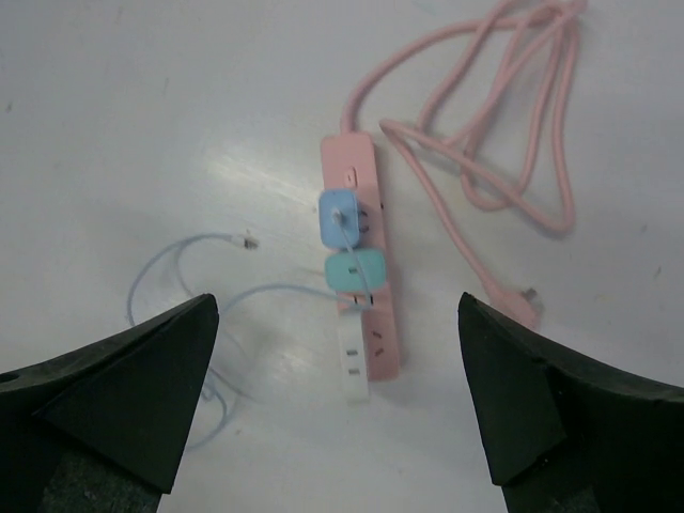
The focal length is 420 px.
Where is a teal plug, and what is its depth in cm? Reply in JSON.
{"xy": [343, 277], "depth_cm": 30.0}
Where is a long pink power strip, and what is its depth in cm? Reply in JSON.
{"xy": [347, 154], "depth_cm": 34.5}
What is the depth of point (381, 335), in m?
0.337
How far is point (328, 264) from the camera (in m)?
0.302
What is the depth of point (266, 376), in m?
0.375
